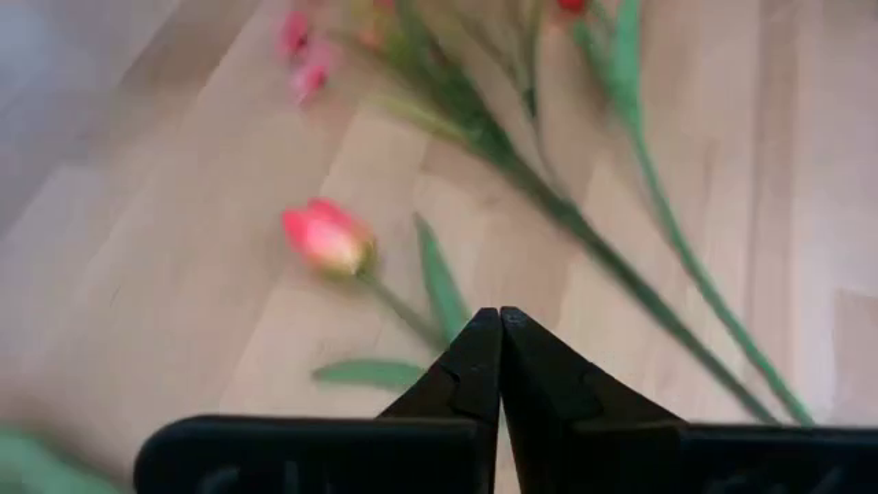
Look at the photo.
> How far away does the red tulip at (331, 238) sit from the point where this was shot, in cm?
Somewhere near 20.4 cm.
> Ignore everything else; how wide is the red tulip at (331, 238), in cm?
I'd put it at 2.8 cm.
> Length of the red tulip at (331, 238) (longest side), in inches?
Probably 1.8 in.
